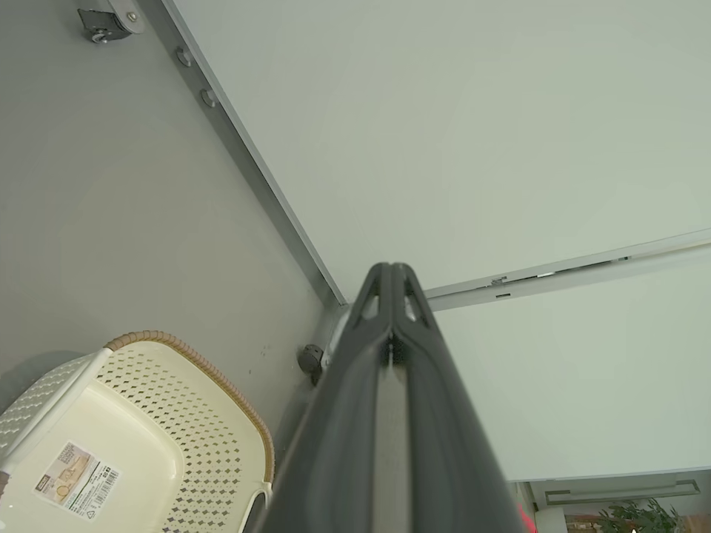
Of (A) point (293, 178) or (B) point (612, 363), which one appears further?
(B) point (612, 363)

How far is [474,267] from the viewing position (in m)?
0.850

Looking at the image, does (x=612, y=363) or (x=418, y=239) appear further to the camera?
(x=612, y=363)

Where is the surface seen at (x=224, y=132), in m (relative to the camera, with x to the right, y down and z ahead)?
(-0.290, -0.301, 0.815)

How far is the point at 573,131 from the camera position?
624 mm

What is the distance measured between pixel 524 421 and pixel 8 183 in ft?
4.481

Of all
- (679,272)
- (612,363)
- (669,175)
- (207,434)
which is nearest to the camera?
(207,434)

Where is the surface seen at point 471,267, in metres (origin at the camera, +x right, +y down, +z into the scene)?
(0.278, 0.002, 0.851)

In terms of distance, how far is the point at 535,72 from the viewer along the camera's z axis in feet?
1.907

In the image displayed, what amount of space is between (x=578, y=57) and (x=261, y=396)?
2.761ft

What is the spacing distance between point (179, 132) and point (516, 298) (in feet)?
2.716

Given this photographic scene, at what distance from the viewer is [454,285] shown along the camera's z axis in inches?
35.16

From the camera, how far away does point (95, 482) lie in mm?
448

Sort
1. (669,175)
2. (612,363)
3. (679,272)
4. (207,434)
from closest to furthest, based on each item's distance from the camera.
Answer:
(207,434), (669,175), (679,272), (612,363)

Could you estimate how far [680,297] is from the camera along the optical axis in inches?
30.97

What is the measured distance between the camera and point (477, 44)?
1.890ft

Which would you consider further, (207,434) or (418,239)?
(418,239)

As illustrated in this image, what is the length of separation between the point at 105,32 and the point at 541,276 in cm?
95.5

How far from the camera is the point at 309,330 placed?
948mm

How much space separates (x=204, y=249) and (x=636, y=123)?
81.8 cm

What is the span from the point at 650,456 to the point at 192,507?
57.27 inches

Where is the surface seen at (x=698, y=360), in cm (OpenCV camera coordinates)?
(91.4, 25.3, 88.7)

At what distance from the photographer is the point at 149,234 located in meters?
0.601
